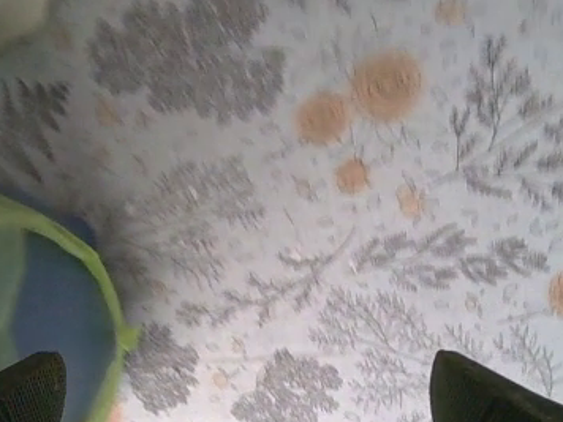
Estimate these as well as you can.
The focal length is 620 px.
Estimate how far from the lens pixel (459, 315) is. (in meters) about 0.36 m
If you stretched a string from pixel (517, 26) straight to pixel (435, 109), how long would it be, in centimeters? about 6 cm
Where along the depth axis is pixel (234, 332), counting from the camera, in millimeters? about 393 mm
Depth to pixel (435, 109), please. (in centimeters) about 37 cm
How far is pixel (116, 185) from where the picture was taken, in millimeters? about 406 mm
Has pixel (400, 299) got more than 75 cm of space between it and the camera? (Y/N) N
